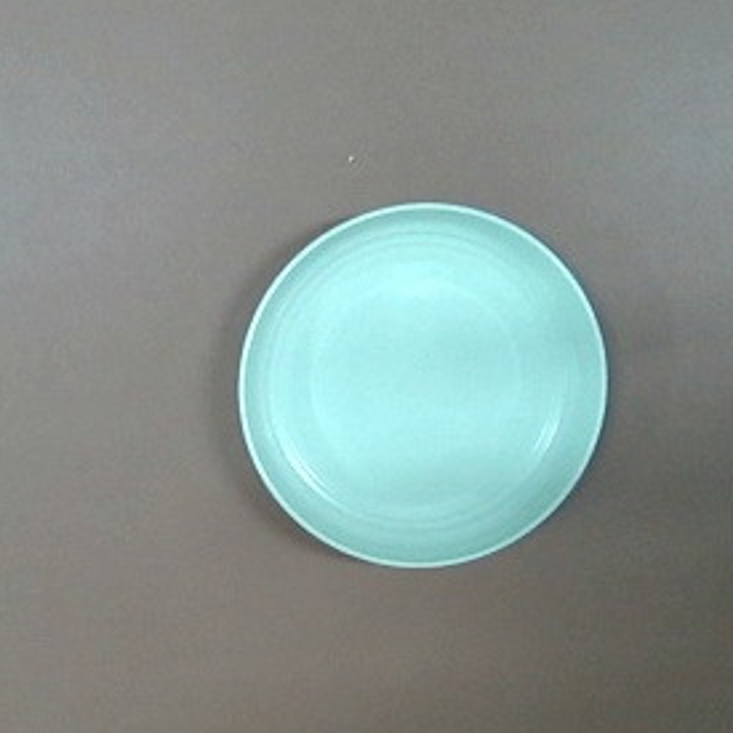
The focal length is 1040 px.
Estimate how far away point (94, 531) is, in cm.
55.9
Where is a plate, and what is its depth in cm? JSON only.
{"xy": [425, 350], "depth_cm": 53.7}
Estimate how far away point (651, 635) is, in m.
0.552
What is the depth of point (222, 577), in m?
0.559
